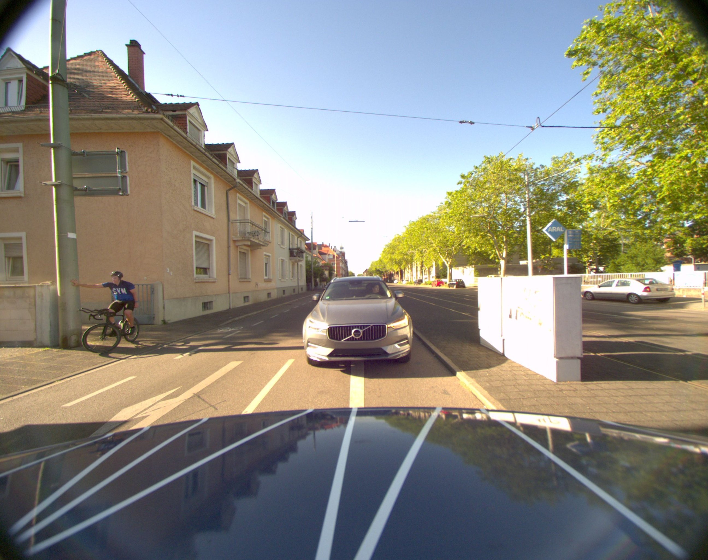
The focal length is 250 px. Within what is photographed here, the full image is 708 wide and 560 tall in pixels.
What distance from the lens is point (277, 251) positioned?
22.8 m

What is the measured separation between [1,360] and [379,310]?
8224 millimetres

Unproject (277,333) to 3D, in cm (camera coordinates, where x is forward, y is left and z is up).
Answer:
(841, 265, -170)

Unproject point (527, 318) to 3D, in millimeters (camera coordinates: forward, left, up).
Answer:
(3671, -2543, -531)

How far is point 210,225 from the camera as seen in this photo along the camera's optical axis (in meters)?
12.3

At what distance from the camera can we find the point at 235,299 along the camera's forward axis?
14609 millimetres

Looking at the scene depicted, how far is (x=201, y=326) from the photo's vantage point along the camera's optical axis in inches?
383

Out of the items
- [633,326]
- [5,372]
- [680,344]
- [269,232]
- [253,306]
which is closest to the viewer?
[5,372]

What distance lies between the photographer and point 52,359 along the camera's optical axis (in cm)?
553

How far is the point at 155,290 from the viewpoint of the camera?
29.4ft

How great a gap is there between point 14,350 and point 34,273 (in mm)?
5621

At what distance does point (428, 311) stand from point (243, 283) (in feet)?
37.4

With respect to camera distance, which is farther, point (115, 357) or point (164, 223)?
point (164, 223)

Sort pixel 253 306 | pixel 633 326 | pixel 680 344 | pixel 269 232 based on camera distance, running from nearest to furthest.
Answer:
1. pixel 680 344
2. pixel 633 326
3. pixel 253 306
4. pixel 269 232

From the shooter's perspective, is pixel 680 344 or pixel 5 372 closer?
pixel 5 372

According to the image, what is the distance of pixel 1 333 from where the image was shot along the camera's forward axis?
5813mm

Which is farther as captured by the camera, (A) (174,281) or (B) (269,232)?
(B) (269,232)

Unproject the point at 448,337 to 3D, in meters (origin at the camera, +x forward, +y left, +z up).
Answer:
(6.54, -2.44, -1.42)

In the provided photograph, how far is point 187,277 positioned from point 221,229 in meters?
3.82

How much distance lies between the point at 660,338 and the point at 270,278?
823 inches

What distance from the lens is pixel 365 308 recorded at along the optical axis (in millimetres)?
4863

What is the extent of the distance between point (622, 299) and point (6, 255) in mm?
29172

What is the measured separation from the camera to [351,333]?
3743 millimetres
